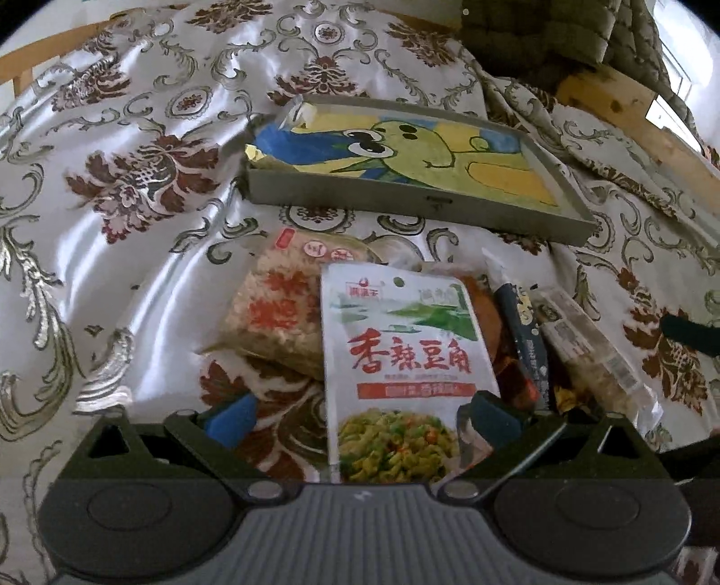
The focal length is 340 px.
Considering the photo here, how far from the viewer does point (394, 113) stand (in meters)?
0.428

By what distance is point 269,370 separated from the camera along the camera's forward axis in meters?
0.176

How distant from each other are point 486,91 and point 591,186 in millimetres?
313

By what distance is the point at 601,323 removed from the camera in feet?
0.813

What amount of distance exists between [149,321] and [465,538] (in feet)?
0.539

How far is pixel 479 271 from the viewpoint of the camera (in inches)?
9.95

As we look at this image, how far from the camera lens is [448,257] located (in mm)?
261

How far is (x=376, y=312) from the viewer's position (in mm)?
181

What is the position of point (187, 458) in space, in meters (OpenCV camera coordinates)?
(-0.046, 0.038, 0.071)

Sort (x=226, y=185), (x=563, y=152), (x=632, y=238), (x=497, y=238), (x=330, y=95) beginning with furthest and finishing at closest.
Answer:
(x=563, y=152), (x=330, y=95), (x=632, y=238), (x=497, y=238), (x=226, y=185)

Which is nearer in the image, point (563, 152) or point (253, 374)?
point (253, 374)

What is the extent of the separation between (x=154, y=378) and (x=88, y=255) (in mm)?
109

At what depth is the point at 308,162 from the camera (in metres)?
0.330

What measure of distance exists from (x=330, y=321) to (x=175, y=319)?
0.089 m

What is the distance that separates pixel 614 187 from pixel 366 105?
0.382 meters

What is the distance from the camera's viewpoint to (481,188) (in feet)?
1.129

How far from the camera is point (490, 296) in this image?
224mm

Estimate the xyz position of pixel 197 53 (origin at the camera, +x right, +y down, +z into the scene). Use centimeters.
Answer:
(-26.0, -40.3, 35.2)

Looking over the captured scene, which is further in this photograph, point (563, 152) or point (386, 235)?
point (563, 152)

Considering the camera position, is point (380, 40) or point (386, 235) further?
point (380, 40)

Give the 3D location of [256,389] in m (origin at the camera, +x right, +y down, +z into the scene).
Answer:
(-0.057, 0.040, 0.166)

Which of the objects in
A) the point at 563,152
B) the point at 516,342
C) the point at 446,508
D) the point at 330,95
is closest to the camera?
the point at 446,508

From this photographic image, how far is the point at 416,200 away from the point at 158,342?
22.6cm
